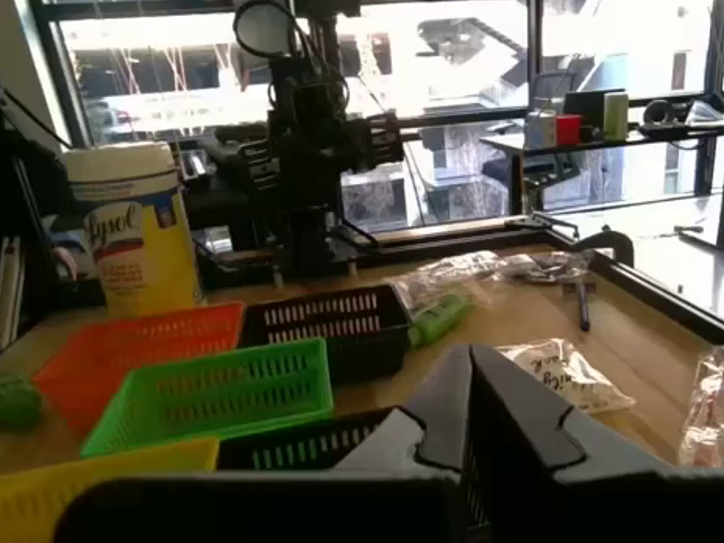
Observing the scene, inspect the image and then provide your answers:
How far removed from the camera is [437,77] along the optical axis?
3528mm

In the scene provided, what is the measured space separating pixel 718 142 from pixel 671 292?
410.1 cm

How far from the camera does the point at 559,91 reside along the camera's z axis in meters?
3.45

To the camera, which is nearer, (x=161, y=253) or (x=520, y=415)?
(x=520, y=415)

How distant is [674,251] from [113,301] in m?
3.30

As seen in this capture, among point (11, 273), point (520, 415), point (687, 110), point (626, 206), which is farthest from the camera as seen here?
point (626, 206)

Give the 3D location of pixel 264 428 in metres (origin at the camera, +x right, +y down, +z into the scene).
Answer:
(-0.059, 0.097, 0.320)

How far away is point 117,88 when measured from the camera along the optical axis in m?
3.43

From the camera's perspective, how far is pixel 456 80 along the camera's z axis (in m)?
3.54

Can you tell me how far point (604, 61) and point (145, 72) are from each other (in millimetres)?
3204

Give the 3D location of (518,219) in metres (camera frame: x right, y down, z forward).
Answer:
(0.272, -0.090, 0.848)

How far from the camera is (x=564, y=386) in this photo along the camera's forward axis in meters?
0.37

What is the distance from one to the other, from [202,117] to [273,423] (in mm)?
3506

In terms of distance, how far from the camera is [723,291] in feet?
7.88

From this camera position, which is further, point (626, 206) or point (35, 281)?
point (626, 206)

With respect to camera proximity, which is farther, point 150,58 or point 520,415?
point 150,58

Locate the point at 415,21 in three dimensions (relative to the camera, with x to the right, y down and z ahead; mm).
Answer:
(375, -1717, 3440)

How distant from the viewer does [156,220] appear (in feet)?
1.93

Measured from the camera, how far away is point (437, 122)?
3.52m

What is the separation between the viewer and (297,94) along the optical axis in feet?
1.86

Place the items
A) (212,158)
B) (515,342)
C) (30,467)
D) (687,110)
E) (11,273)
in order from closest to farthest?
(30,467) → (515,342) → (11,273) → (212,158) → (687,110)

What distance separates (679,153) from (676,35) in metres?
0.90

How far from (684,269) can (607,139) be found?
103.0cm
